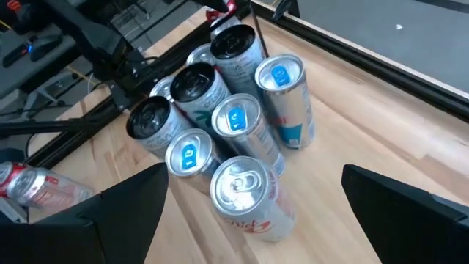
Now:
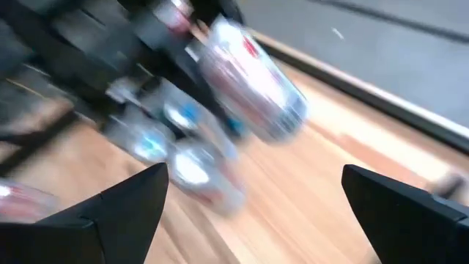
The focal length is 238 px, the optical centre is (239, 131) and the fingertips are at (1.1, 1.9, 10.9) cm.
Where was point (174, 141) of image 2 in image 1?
[220, 156]
